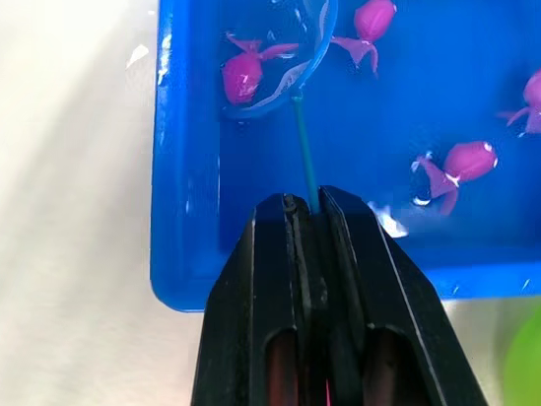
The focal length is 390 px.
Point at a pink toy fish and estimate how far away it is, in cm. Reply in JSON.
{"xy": [373, 17], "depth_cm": 17.7}
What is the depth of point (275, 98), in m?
0.167
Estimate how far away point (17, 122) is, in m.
0.192
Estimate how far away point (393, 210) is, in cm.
17.0
